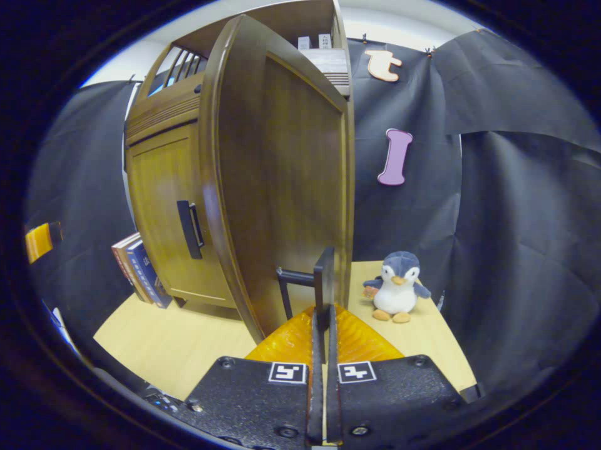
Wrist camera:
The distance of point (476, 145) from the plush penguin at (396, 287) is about 0.770 m.
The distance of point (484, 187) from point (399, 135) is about 0.459 m.
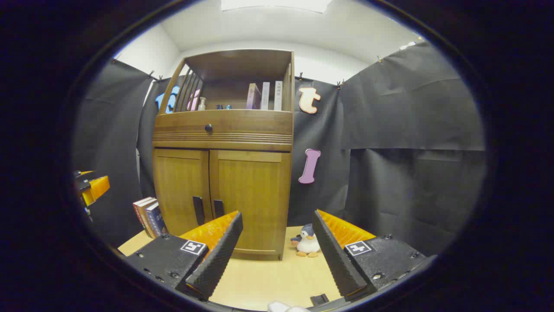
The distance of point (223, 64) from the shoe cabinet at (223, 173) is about 0.735 m.
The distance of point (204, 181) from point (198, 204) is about 0.097 m.
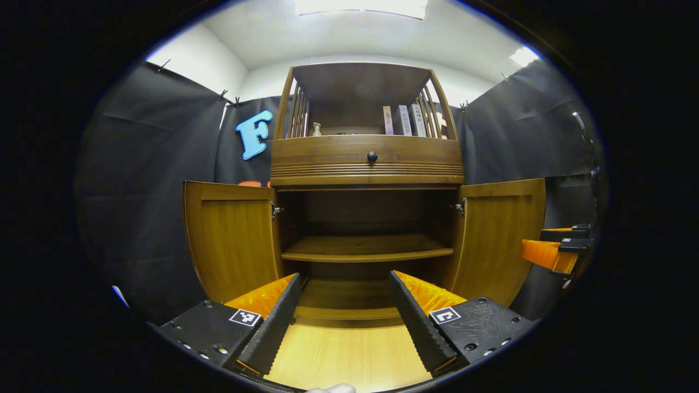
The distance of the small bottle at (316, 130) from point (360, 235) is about 0.563 m.
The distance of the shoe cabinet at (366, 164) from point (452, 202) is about 0.290 m.
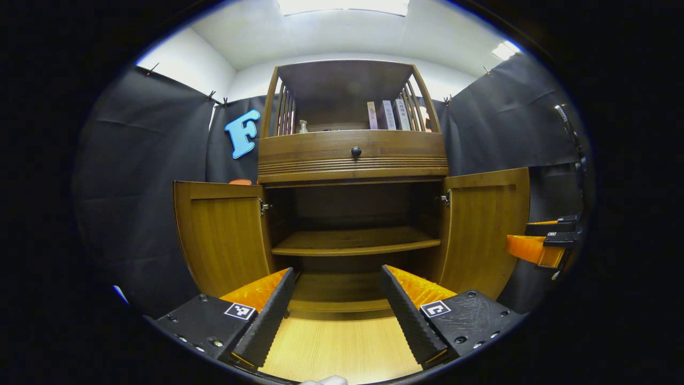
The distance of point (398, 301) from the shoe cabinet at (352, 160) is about 0.372 m.
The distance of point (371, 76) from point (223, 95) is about 1.065 m.
